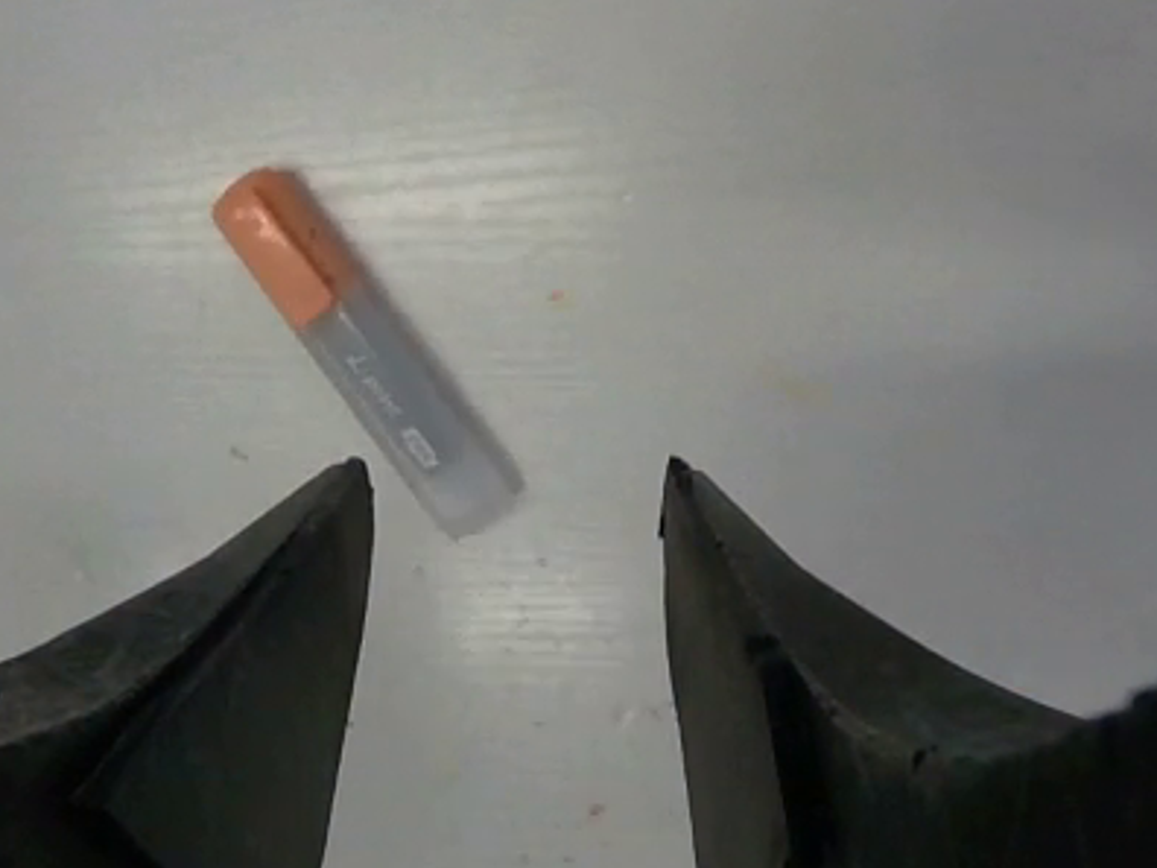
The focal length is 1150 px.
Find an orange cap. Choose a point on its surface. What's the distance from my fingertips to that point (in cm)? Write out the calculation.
Where the fingertips would meet: pixel (511, 496), depth ~ 14.9 cm
Orange cap: pixel (273, 220), depth ~ 31.6 cm
Forward = object depth - fingertip depth = 31.6 - 14.9 = 16.7 cm
Right of the fingertips ~ -7.2 cm
Down from the fingertips ~ -5.5 cm
Straight-line distance = sqrt(forward**2 + right**2 + down**2) = sqrt(16.7**2 + (-7.2)**2 + (-5.5)**2) = 19.0 cm
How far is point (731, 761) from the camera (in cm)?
9.1
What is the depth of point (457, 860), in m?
0.345
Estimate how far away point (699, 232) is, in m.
0.309
